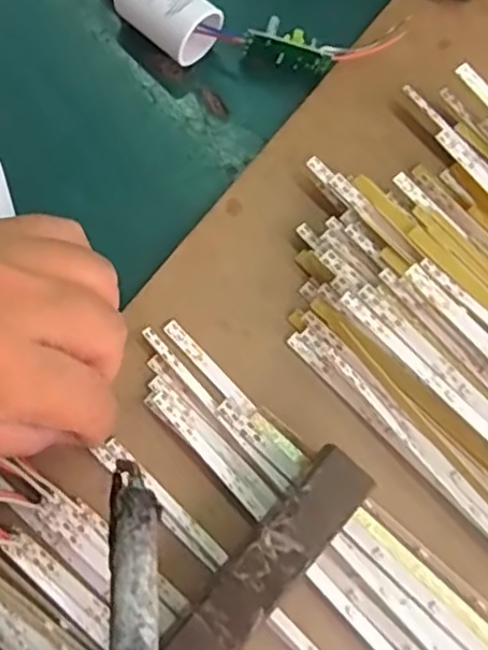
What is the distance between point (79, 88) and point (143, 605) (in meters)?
0.21

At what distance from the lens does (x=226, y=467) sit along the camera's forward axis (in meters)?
0.27

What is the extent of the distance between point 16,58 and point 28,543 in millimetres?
208

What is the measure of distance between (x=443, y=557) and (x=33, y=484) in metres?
0.15

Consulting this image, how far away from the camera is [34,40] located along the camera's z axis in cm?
29.9

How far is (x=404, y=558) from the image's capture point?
27.8cm

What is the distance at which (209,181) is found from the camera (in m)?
0.30

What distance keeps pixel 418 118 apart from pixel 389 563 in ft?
0.58

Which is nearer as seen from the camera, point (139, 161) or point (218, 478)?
point (218, 478)

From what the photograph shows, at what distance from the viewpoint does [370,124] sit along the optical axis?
309mm

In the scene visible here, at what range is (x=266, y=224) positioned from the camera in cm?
29.6

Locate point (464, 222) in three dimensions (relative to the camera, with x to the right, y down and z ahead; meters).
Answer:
(0.088, -0.044, 0.296)

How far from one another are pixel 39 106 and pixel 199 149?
0.248 feet

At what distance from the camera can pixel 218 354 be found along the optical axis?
0.932 feet

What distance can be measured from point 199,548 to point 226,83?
0.20 m

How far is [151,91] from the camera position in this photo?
0.30 metres

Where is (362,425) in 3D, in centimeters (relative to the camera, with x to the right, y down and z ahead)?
(4.4, 3.7, 28.6)

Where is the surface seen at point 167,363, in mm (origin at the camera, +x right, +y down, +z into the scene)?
(-32, 14, 278)

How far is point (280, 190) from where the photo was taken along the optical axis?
29.9 centimetres

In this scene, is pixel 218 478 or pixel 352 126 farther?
pixel 352 126
